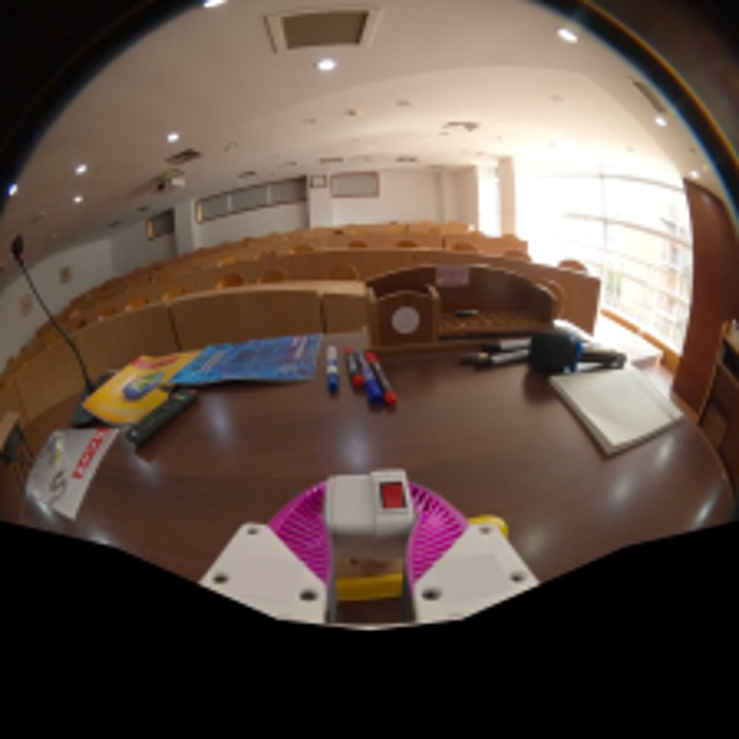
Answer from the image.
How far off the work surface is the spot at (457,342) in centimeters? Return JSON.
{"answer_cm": 1.7}
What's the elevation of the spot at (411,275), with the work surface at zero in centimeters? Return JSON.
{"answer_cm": 12.6}
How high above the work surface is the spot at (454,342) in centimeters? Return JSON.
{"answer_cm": 1.7}
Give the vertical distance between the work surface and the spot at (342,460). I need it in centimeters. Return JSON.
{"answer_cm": 0.0}
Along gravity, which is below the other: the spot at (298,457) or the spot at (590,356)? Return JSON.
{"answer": "spot at (298,457)"}
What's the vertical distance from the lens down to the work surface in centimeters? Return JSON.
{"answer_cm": 22.5}
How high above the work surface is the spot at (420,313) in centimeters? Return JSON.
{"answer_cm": 7.4}
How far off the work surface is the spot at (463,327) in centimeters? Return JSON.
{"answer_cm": 3.8}
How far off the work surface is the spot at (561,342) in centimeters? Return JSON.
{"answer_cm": 5.9}
